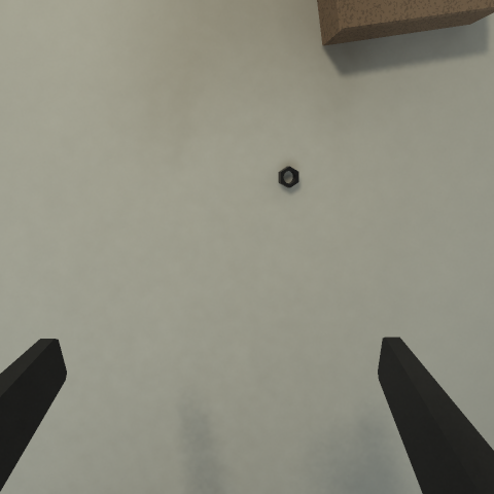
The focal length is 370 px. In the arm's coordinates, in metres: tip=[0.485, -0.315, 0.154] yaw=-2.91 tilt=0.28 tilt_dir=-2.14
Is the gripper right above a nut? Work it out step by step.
Nut: pixel (294, 178)
Where the gripper would land: (199, 263)
Offset right in the image ≈ 0.051 m
Offset up in the image ≈ 0.043 m
Image right, in the arm's axes = (cos(yaw), sin(yaw)) = (cos(-2.91), sin(-2.91)) = (-0.973, -0.230)
Image up, in the arm's axes = (-sin(yaw), cos(yaw)) = (0.230, -0.973)
Move = offset right × image right + offset up × image up = 0.051 × (-0.973, -0.230) + 0.043 × (0.230, -0.973) = (-0.040, -0.054) m
Goal = tip + move = (0.485, -0.315) + (-0.040, -0.054) = (0.445, -0.369) m
Length of the move = √((-0.040)² + (-0.054)²) = 0.067 m
Lined up (within 0.02 m)? 0.067 ≥ 0.02, so no
